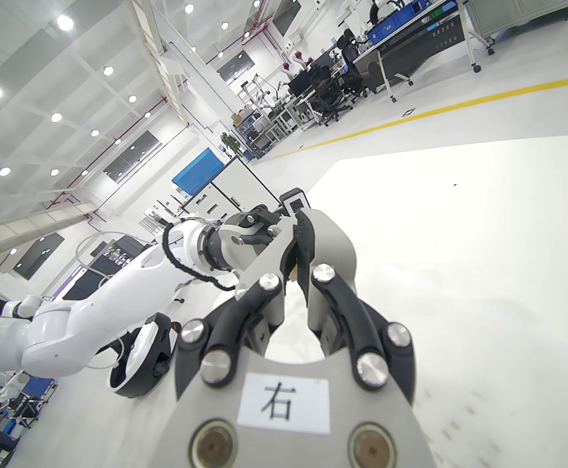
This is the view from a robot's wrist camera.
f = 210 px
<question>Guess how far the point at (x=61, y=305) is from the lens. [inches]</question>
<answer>Approximately 13.3 inches.</answer>
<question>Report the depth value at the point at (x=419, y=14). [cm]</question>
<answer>Approximately 203.7 centimetres.</answer>
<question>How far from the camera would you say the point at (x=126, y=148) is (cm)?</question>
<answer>Approximately 579.5 centimetres.</answer>
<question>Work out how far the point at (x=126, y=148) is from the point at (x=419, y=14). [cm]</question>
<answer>Approximately 700.4 centimetres.</answer>
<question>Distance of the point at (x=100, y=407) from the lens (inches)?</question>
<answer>Approximately 85.4 inches.</answer>
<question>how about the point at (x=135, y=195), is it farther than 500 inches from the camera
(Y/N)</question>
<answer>N.</answer>
